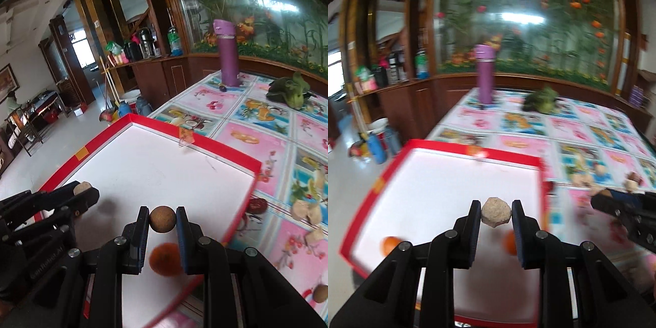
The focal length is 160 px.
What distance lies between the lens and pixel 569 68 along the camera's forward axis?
3.617 ft

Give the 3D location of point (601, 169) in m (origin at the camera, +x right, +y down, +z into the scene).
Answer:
(0.226, 0.010, 0.264)

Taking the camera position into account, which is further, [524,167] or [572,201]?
[524,167]

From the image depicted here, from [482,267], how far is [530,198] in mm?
127

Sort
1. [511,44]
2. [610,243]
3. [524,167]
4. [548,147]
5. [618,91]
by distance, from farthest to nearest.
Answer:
[618,91] > [511,44] > [548,147] > [524,167] > [610,243]

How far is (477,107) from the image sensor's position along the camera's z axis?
51.2cm

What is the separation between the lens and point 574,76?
3.696 feet

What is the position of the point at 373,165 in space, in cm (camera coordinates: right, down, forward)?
(-133.1, 1.2, 136.2)

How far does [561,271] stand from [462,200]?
0.619 feet

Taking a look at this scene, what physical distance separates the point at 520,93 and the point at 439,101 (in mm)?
1019

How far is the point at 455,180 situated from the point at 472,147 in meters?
0.07

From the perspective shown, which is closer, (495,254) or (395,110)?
(495,254)

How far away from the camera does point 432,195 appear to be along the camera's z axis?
225mm

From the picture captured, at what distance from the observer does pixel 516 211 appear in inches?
4.02

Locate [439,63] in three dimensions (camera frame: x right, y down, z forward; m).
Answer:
(-0.501, -0.942, 1.180)

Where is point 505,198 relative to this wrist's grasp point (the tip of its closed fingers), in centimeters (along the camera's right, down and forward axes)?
(1.9, 1.5, 10.2)

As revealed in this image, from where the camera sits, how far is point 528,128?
0.40m

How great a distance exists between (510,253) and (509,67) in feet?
4.63

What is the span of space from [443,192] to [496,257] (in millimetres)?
126

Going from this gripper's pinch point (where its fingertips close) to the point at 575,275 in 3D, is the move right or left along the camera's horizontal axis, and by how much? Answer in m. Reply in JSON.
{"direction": "right", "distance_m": 0.040}

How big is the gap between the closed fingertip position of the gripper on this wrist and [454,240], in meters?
0.06

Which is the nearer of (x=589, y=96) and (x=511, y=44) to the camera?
(x=511, y=44)

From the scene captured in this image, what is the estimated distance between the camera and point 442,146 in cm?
28.8

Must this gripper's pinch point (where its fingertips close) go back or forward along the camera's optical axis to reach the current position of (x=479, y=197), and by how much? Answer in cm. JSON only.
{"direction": "forward", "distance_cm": 10.0}

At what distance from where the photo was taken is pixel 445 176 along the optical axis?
25.6 cm

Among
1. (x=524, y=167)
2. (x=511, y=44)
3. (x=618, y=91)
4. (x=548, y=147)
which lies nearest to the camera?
(x=524, y=167)

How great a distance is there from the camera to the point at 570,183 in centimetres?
25.9
